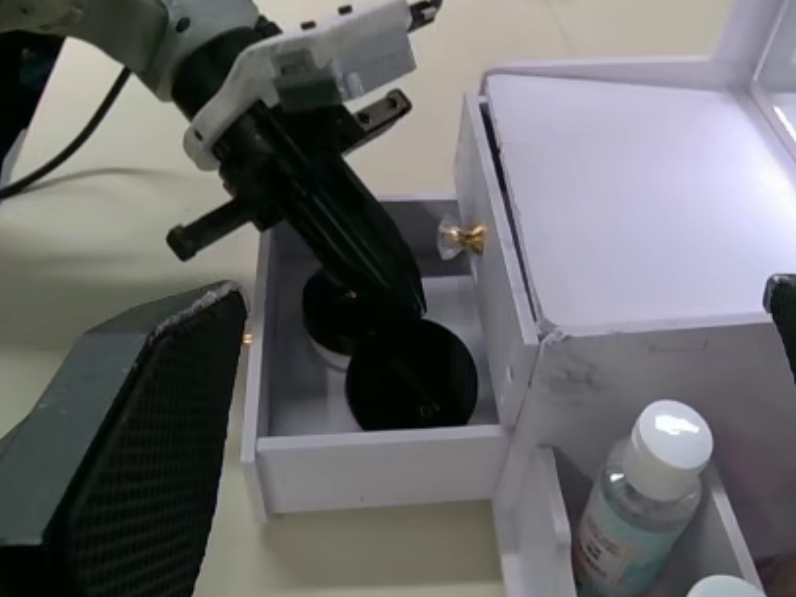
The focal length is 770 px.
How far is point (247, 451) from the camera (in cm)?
27.4
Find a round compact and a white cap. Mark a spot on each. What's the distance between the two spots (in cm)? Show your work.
Round compact: pixel (413, 372), depth ≈ 31.4 cm
White cap: pixel (669, 445), depth ≈ 21.7 cm
Offset across the image ≈ 7.6 cm
Depth offset = 31.4 − 21.7 = 9.7 cm
Total distance = √(offset across the image² + depth offset²) = √(7.6² + 9.7²) = 12.3 cm
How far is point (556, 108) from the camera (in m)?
0.322
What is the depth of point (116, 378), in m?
0.069
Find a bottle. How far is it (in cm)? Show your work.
Location: (648, 490)
Edges: (595, 486), (679, 532)
Size in the image = √((679 − 595)² + (532 − 486)²) = 96 px
Actual size ≈ 2.7 cm
Distance from the camera = focal length × actual size ÷ size in the image = 770 × 2.7 ÷ 96 = 21.7 cm
